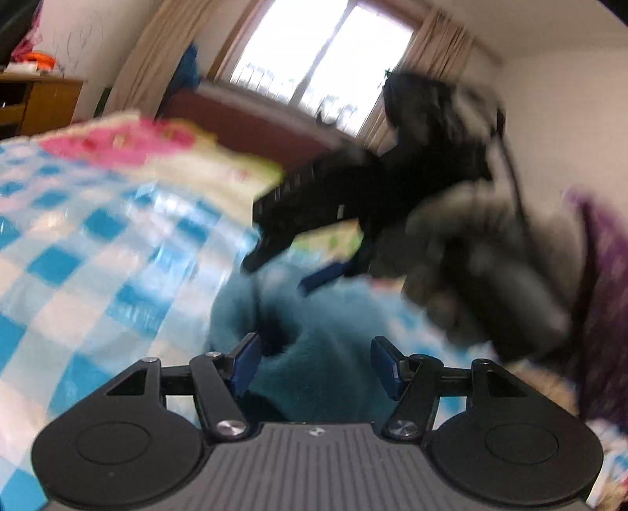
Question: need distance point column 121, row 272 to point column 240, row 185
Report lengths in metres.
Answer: 0.649m

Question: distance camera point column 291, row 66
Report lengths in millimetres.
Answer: 1993mm

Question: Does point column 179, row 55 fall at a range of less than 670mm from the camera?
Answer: no

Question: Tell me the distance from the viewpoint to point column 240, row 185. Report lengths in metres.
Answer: 0.860m

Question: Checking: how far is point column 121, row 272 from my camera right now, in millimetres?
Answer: 268mm

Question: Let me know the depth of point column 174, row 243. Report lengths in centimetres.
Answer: 37.6cm

